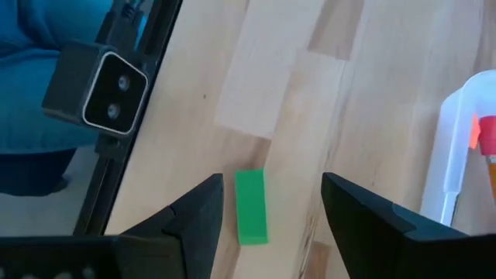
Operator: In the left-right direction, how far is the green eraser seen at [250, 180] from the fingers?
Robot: Left: 1.2 cm
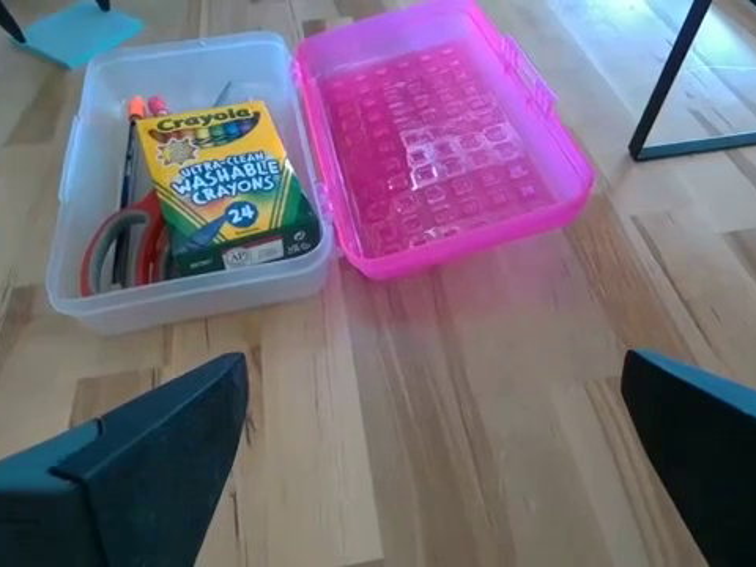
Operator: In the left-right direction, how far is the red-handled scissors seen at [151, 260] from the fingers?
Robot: Left: 13.6 cm
